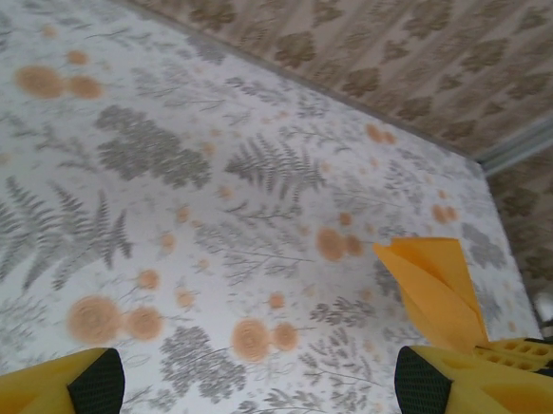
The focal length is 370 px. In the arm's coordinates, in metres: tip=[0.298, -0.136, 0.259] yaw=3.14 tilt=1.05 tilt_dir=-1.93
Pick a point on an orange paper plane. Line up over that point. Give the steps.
Orange paper plane: pixel (429, 285)
Spot straight below the gripper: (92, 408)
Offset right in the image ≈ 0.235 m
Offset up in the image ≈ 0.093 m
Image right, in the arm's axes = (cos(yaw), sin(yaw)) = (cos(3.14), sin(3.14)) = (-1.000, 0.002)
Image up, in the arm's axes = (-sin(yaw), cos(yaw)) = (-0.002, -1.000)
Move = offset right × image right + offset up × image up = 0.235 × (-1.000, 0.002) + 0.093 × (-0.002, -1.000) = (-0.235, -0.093) m
New position = tip + move = (0.298, -0.136) + (-0.235, -0.093) = (0.063, -0.229) m
Length of the move = √((-0.235)² + (-0.093)²) = 0.253 m
Lined up before the move (within 0.02 m)? 0.253 ≥ 0.02, so no
